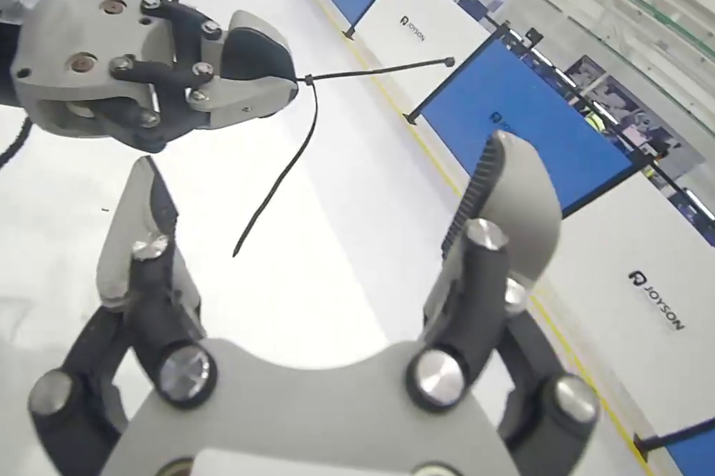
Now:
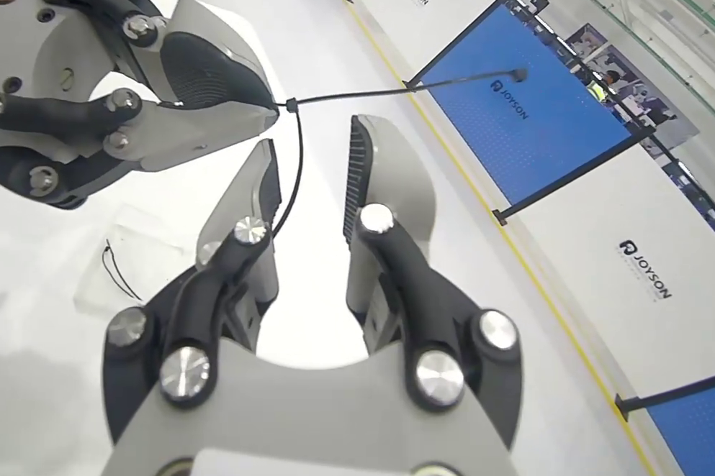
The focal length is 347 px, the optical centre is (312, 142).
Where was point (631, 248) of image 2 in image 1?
[641, 279]
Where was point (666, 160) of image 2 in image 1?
[671, 191]
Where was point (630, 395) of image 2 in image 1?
[649, 434]
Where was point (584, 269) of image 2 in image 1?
[594, 301]
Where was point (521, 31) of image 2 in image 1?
[517, 65]
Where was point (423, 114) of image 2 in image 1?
[425, 146]
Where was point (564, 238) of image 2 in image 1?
[572, 269]
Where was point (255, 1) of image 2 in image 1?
hidden
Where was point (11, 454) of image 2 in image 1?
[32, 447]
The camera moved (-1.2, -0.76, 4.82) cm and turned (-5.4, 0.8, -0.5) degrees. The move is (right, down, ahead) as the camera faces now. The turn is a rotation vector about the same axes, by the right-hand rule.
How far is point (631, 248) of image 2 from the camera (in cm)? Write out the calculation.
Match in image 1: (641, 279)
Lens distortion: too large to triangulate
Depth by eye: about 216.7 cm
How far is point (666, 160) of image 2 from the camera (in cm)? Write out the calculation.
Match in image 1: (671, 191)
Lens distortion: too large to triangulate
Depth by eye: about 209.8 cm
